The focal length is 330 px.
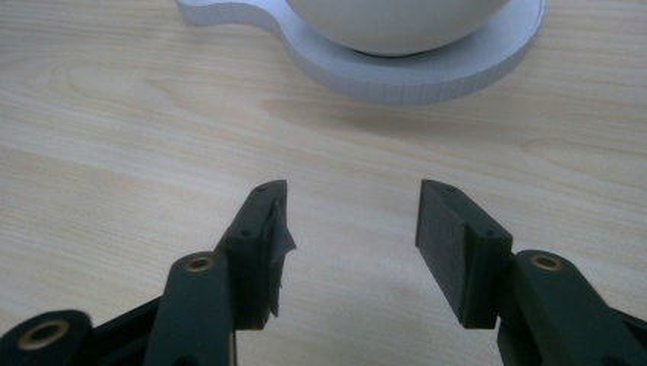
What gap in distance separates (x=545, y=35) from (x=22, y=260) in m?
0.32

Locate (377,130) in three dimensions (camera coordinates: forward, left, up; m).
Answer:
(0.180, -0.030, 0.028)

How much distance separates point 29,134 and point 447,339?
0.27m

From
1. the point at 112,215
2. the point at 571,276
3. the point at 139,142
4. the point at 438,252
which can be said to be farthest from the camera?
the point at 139,142

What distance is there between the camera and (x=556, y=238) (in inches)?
5.51

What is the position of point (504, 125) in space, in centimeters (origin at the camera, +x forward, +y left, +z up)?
(17.1, -9.4, 2.9)

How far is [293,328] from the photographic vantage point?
0.14 meters

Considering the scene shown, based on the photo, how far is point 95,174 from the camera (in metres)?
0.19

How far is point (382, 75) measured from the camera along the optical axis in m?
0.18

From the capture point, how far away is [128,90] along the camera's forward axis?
22.2 centimetres

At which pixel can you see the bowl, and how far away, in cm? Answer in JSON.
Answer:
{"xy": [395, 19], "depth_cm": 14.0}

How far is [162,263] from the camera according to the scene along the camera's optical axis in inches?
6.23

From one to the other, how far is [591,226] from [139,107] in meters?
0.25

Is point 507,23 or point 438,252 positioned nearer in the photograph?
point 438,252

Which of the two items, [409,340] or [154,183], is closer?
[409,340]

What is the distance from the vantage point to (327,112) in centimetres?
19.1

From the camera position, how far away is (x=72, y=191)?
0.19m

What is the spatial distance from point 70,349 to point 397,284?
0.12 m
